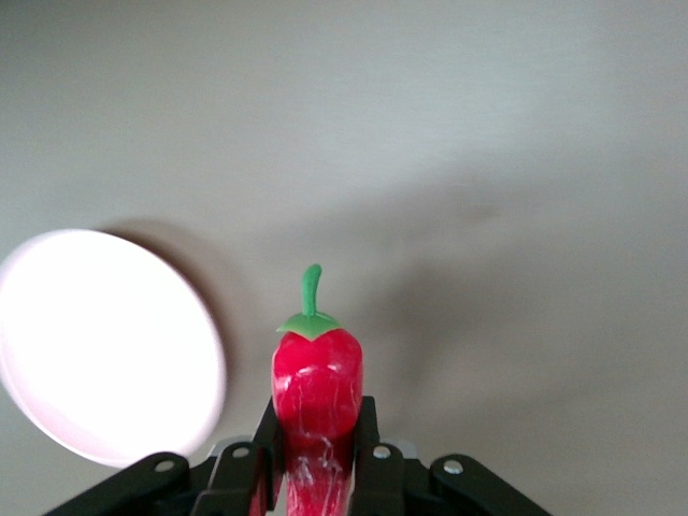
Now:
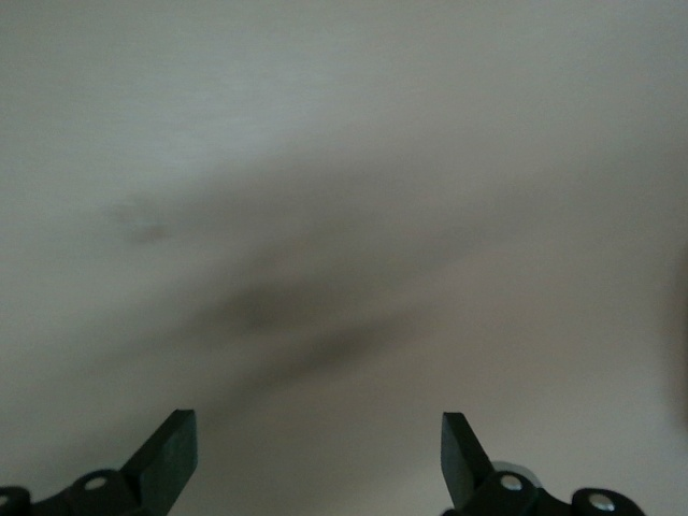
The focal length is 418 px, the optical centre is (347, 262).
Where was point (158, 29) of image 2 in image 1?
[534, 20]
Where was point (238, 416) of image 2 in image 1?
[539, 397]
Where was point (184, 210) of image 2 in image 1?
[526, 190]
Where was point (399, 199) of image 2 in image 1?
out of view
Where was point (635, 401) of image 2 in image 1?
out of view
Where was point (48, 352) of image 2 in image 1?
[388, 308]
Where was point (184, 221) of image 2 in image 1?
[524, 201]
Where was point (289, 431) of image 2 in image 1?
[589, 424]
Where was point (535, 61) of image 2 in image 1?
out of view
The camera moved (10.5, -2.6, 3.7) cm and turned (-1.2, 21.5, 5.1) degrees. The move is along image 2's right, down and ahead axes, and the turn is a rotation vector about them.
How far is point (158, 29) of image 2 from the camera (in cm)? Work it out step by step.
In image 1: (534, 20)
Lens distortion: small
With the camera's turn undone = (534, 20) rotated by (1.2, -21.5, -5.1) degrees = (347, 20)
Parallax in x = 347 - 158 = 189 px
Pixels from centre = 347 - 347 = 0 px
Depth = (focal length * move right - pixels from centre * move ahead) / parallax = (418 * 10.5 - 0 * 3.7) / 189 = (4389 - 0) / 189 = 4389 / 189 = 23.2 cm
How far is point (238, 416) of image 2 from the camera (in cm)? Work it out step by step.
In image 1: (539, 397)
Lens distortion: small
With the camera's turn undone = (539, 397) rotated by (1.2, -21.5, -5.1) degrees = (379, 366)
Parallax in x = 379 - 238 = 141 px
Pixels from centre = 379 - 347 = 32 px
Depth = (focal length * move right - pixels from centre * move ahead) / parallax = (418 * 10.5 - 32 * 3.7) / 141 = (4389 - 118.4) / 141 = 4270.6 / 141 = 30.3 cm
